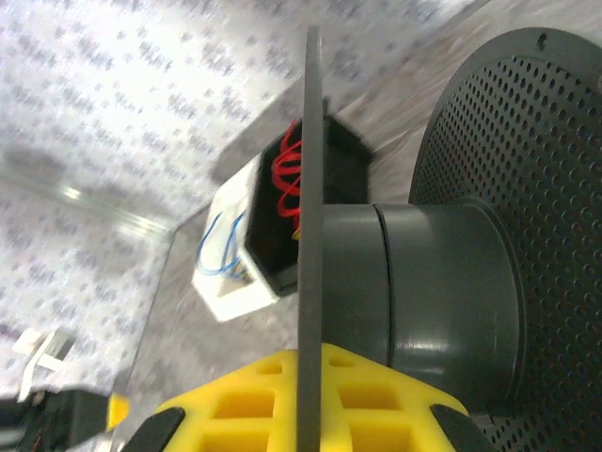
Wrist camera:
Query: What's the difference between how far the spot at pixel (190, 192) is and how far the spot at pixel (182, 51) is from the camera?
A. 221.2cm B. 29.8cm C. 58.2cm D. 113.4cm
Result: B. 29.8cm
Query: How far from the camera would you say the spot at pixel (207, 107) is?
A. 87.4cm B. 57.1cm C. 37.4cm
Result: B. 57.1cm
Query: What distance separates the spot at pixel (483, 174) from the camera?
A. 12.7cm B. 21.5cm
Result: A. 12.7cm
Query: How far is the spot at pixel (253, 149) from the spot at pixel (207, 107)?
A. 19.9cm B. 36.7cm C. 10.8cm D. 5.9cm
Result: C. 10.8cm
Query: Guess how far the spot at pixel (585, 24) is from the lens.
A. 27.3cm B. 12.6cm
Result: A. 27.3cm
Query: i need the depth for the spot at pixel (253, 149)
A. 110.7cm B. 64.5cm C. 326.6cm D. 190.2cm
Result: B. 64.5cm
